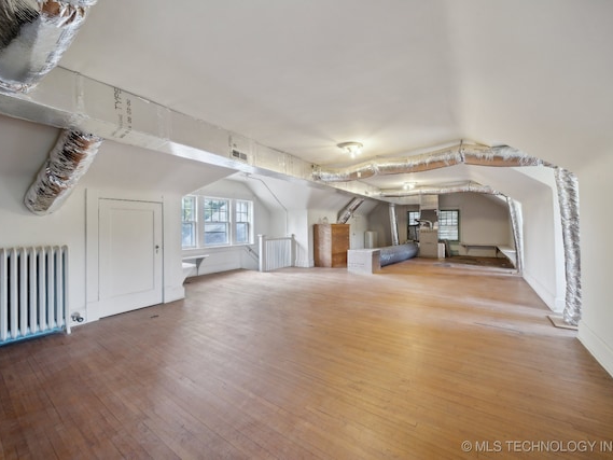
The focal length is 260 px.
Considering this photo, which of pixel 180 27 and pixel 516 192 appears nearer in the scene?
pixel 180 27

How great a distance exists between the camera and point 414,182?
733cm

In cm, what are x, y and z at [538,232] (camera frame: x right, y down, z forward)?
(395, 4, 434)

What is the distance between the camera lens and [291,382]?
2027 millimetres

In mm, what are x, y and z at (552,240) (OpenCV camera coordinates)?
(3502, 154, 3626)

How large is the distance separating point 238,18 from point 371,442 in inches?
98.8

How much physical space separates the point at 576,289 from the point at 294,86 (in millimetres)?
3719

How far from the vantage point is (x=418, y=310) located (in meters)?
3.71

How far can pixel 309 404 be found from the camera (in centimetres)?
177

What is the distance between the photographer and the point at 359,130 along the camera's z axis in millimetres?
3337

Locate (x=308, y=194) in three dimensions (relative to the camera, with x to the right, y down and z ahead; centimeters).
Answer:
(8, -92, 675)

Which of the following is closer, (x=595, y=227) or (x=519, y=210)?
(x=595, y=227)

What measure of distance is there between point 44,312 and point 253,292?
271cm

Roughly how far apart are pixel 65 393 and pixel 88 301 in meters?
1.84

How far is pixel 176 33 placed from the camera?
5.40ft

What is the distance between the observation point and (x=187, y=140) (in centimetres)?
283

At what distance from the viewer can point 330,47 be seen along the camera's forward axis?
5.76 ft

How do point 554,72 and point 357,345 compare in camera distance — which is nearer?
point 554,72

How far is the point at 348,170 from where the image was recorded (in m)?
4.74

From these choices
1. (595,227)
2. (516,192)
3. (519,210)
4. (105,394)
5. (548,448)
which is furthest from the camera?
(519,210)

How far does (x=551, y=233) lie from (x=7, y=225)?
22.4 ft

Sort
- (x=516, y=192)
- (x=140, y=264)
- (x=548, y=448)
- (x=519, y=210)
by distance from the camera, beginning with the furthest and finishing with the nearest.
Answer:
1. (x=519, y=210)
2. (x=516, y=192)
3. (x=140, y=264)
4. (x=548, y=448)

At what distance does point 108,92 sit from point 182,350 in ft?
7.92
